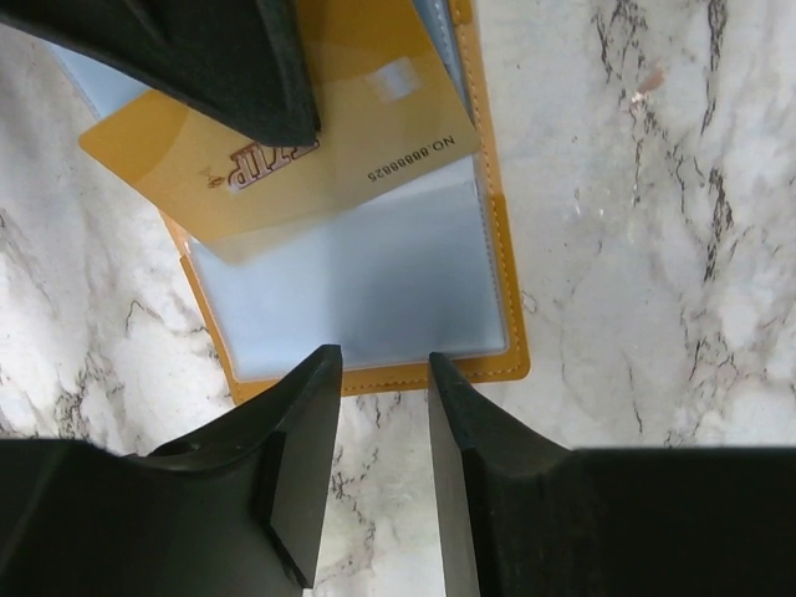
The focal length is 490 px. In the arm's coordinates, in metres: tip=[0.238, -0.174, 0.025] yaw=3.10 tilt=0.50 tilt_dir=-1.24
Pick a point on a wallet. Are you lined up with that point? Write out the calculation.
Wallet: pixel (399, 279)
Spot straight below the gripper: (389, 345)
Offset right in the image ≈ 0.003 m
Offset up in the image ≈ 0.024 m
Image right, in the arm's axes = (cos(yaw), sin(yaw)) = (cos(3.10), sin(3.10)) = (-0.999, 0.042)
Image up, in the arm's axes = (-sin(yaw), cos(yaw)) = (-0.042, -0.999)
Move = offset right × image right + offset up × image up = 0.003 × (-0.999, 0.042) + 0.024 × (-0.042, -0.999) = (-0.004, -0.024) m
New position = tip + move = (0.238, -0.174) + (-0.004, -0.024) = (0.234, -0.198) m
Distance to move = √((-0.004)² + (-0.024)²) = 0.024 m
Lined up (within 0.02 m)? 0.024 ≥ 0.02, so no
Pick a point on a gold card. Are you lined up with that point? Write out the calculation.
Gold card: pixel (396, 123)
Spot straight below the gripper: (389, 345)
Offset right in the image ≈ 0.006 m
Offset up in the image ≈ 0.070 m
Image right, in the arm's axes = (cos(yaw), sin(yaw)) = (cos(3.10), sin(3.10)) = (-0.999, 0.042)
Image up, in the arm's axes = (-sin(yaw), cos(yaw)) = (-0.042, -0.999)
Move = offset right × image right + offset up × image up = 0.006 × (-0.999, 0.042) + 0.070 × (-0.042, -0.999) = (-0.009, -0.070) m
New position = tip + move = (0.238, -0.174) + (-0.009, -0.070) = (0.229, -0.244) m
Distance to move = √((-0.009)² + (-0.070)²) = 0.071 m
Lined up (within 0.02 m)? 0.071 ≥ 0.02, so no
